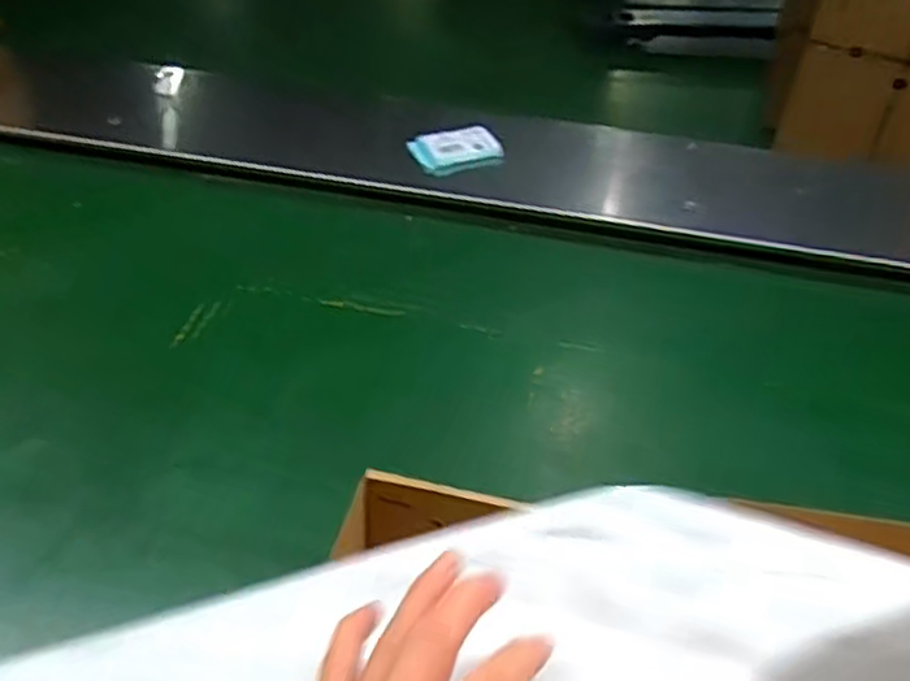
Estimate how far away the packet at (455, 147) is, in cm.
109.7
